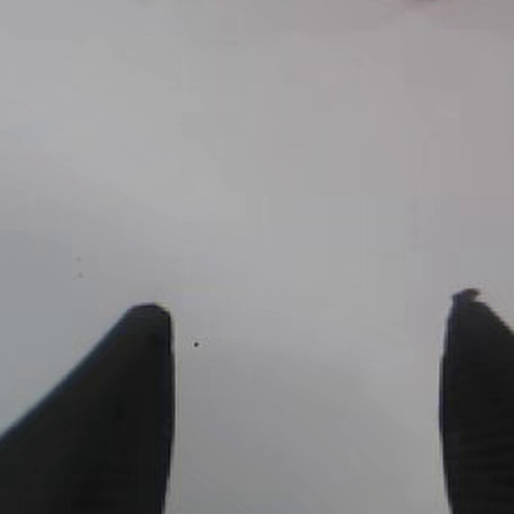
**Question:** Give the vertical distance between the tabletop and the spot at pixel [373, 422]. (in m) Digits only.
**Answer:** 0.000

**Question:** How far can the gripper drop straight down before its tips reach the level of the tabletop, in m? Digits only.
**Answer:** 0.192

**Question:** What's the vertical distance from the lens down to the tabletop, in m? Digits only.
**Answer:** 0.309

